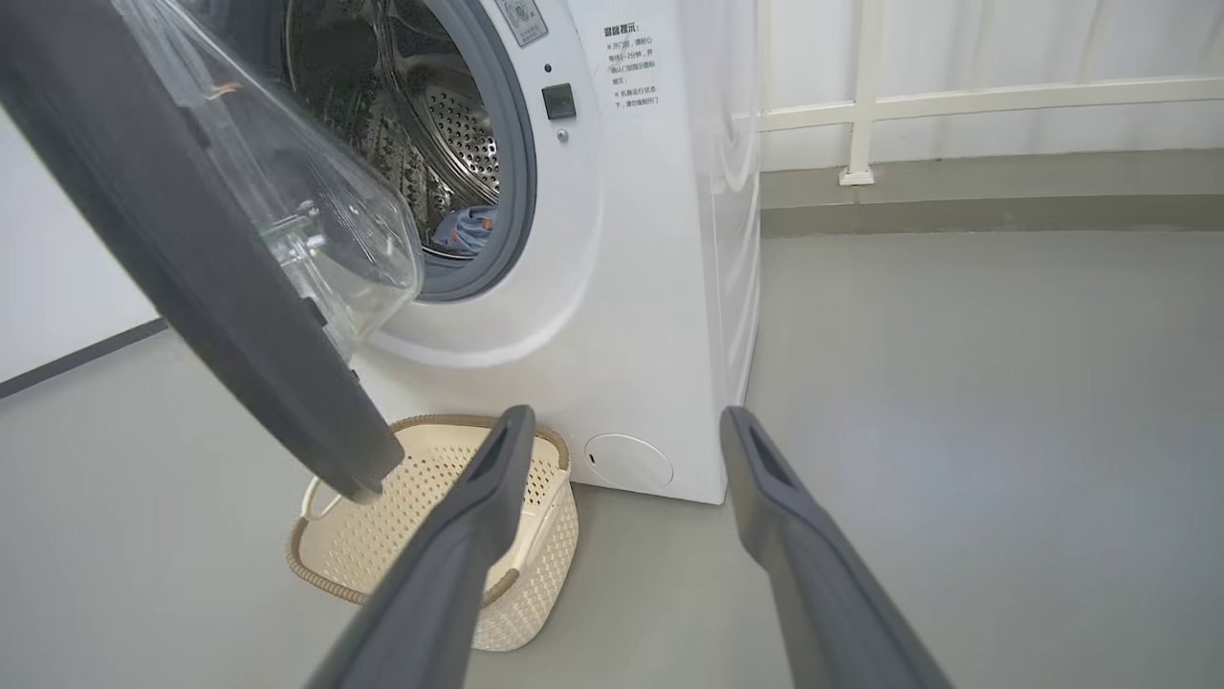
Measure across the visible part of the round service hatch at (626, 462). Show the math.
Real size ≈ 10.3 cm
Edges: (586, 456), (672, 469)
Size in the image = sqrt((672 - 586)^2 + (469 - 456)^2) = 87 px
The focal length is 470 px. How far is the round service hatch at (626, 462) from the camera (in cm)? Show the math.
Distance from the camera = focal length * real size / size in the image = 470 * 10.3 / 87 = 55.6 cm
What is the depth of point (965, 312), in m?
0.77
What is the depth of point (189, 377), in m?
1.17
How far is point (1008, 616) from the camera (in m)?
0.41
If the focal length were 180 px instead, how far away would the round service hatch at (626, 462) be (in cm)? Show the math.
Distance from the camera = focal length * real size / size in the image = 180 * 10.3 / 87 = 21.3 cm
